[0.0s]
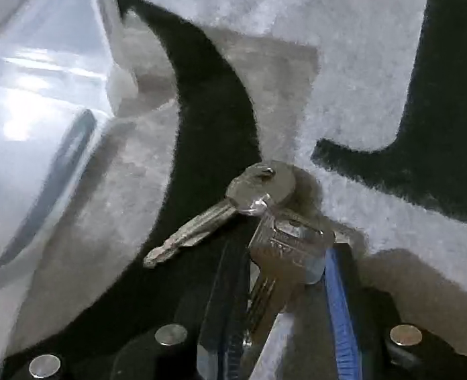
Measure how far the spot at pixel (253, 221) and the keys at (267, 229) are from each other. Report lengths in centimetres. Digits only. 1.5
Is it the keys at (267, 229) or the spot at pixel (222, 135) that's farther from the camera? spot at pixel (222, 135)
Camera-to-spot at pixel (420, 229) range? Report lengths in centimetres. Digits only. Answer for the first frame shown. 13.9
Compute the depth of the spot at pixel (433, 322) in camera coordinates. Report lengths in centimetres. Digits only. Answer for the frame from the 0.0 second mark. 12.4
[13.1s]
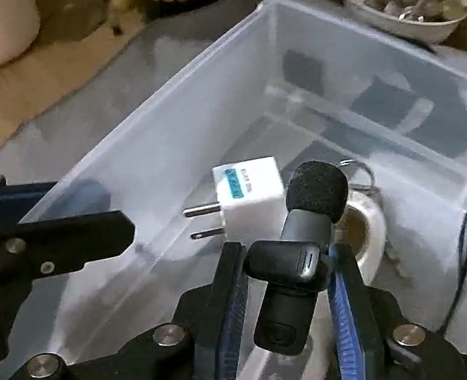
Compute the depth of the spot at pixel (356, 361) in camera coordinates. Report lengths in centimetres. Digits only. 7.5
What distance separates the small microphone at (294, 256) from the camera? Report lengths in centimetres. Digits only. 11.1
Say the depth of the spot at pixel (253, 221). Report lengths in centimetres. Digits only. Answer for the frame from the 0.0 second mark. 14.5
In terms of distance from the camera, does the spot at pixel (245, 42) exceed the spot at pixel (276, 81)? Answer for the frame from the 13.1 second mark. No
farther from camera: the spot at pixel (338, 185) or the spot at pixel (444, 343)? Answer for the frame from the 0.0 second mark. spot at pixel (338, 185)
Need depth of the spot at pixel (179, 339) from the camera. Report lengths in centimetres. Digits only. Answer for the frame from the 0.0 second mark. 8.1
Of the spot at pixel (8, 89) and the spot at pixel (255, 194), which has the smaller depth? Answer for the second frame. spot at pixel (255, 194)
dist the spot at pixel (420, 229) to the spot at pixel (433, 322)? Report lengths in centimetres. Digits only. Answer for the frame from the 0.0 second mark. 3.5
